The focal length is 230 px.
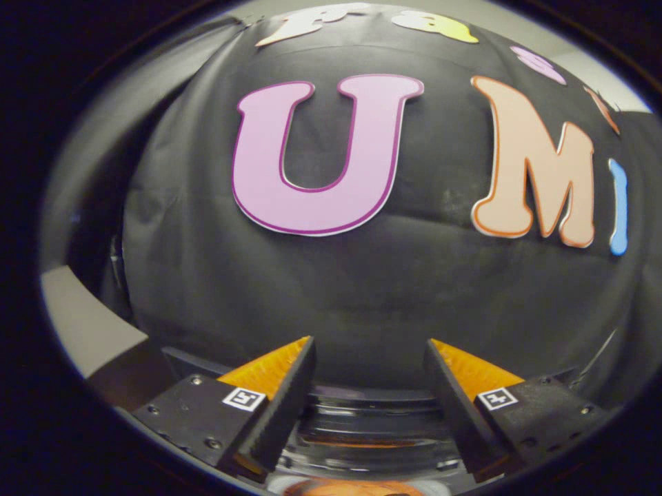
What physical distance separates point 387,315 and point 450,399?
0.27 m

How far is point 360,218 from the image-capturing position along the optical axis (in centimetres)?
32.6

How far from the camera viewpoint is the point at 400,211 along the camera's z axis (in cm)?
31.8

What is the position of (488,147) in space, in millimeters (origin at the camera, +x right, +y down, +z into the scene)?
(243, -195, 267)

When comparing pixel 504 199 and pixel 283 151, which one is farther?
pixel 283 151

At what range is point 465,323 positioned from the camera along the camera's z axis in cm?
31.5

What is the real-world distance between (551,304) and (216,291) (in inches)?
26.41

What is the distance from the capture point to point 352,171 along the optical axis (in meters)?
0.32

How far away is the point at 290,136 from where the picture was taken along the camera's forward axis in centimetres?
33.7

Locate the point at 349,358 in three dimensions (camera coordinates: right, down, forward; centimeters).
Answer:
(2.4, 22.5, 35.8)

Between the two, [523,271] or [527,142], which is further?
[523,271]

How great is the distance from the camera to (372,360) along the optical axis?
351mm

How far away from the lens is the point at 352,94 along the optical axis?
0.29 meters

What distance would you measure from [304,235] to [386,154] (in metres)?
0.19

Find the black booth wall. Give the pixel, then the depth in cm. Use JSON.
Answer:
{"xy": [369, 302], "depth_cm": 34.2}

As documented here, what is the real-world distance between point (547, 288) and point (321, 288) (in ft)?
1.41

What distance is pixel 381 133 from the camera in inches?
11.54
